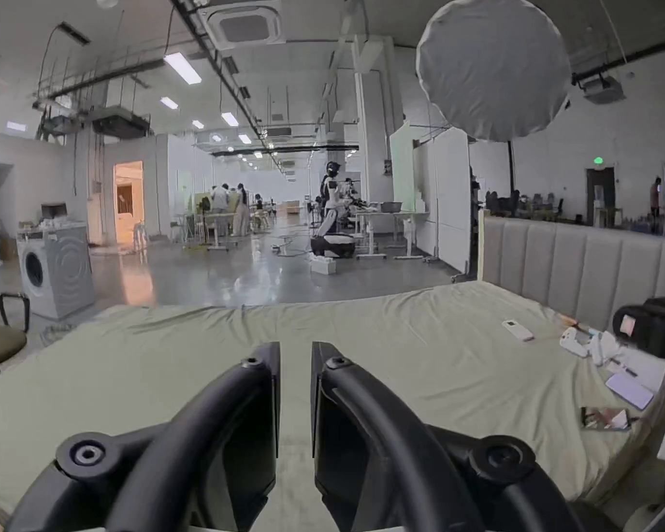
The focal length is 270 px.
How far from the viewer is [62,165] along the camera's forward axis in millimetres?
4602

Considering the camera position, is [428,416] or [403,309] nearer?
[428,416]

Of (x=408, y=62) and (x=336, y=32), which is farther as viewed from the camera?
(x=408, y=62)

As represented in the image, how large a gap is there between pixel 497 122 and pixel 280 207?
675.5cm

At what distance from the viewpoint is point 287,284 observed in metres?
3.207

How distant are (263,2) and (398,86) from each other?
4.760 metres

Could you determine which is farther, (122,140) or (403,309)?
(122,140)

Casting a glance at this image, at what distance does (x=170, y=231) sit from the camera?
631.8 centimetres

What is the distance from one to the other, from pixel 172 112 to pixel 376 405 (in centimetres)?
890.2

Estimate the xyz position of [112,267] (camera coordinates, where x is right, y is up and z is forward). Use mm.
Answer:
(-3842, -174, 3819)

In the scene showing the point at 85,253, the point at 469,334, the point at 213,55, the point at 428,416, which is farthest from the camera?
the point at 213,55

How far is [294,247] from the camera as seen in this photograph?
5.532 metres

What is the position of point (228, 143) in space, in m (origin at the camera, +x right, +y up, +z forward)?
(-2.995, 3.530, 7.041)

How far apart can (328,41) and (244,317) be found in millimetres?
7236

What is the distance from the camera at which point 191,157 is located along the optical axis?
677.4 cm

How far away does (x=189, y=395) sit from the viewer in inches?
23.22

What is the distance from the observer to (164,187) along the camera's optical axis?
613.9cm

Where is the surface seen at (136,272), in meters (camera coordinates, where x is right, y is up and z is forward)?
(-3.073, -0.199, 3.628)

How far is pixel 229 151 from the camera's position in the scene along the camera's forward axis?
6.781 m

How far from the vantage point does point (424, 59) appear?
1.087 meters

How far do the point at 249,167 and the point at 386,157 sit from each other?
3.801 m

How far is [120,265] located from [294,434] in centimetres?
513.4

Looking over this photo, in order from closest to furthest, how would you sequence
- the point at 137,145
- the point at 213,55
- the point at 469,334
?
the point at 469,334 → the point at 213,55 → the point at 137,145
